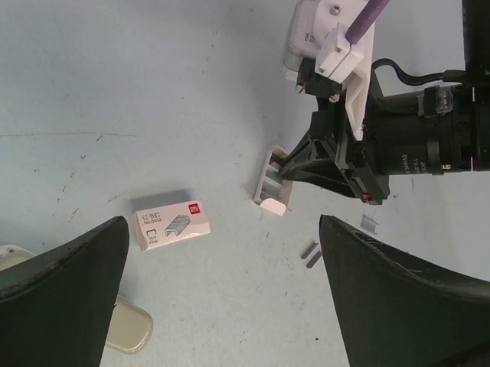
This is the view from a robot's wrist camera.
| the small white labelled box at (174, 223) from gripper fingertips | 11.1 centimeters |
